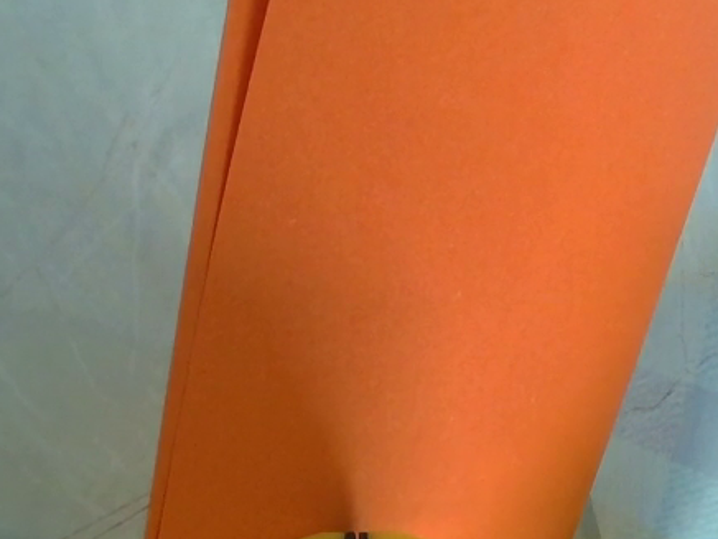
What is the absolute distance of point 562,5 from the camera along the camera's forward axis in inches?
3.75

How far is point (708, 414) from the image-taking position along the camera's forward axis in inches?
7.57

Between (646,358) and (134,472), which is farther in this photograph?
(646,358)

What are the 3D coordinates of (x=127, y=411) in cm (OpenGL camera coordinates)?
(-2.3, -1.4, -6.3)

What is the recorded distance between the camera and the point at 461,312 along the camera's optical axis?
0.10 meters

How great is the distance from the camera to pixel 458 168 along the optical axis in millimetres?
89

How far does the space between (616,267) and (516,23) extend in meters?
0.06

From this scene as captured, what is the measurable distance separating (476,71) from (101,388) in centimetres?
6.0

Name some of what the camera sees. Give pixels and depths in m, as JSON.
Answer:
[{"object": "sheet", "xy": [442, 251], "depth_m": 0.090}]

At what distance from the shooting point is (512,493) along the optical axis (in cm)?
11.6

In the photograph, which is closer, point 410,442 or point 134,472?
point 134,472

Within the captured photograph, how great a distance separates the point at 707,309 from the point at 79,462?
0.16 metres

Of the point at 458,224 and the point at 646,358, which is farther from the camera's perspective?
the point at 646,358

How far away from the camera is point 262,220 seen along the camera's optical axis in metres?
0.07

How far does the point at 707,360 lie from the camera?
7.05 inches

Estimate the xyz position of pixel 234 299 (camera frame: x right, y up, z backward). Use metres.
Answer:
(-0.013, -0.003, -0.069)

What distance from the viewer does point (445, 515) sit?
104mm

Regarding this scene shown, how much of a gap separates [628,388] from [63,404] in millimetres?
125
